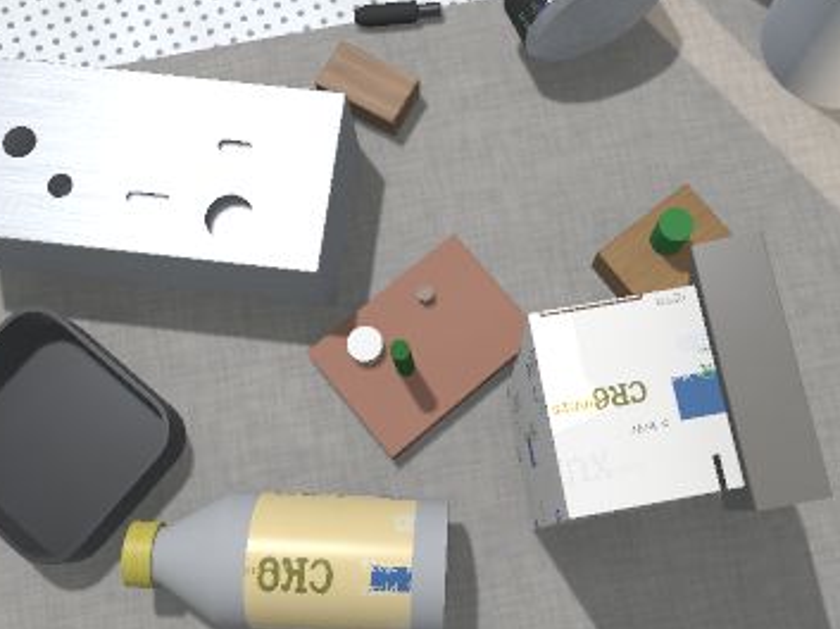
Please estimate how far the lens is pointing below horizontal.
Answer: around 77 deg
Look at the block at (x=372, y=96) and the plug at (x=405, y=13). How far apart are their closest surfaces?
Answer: around 1.9 cm
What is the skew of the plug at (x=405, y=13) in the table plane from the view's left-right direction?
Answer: around 5 deg
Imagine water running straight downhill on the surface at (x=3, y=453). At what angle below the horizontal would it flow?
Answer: around 0 deg
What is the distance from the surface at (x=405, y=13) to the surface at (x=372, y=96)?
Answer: around 5.8 cm
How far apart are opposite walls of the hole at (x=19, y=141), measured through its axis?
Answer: around 1.6 cm
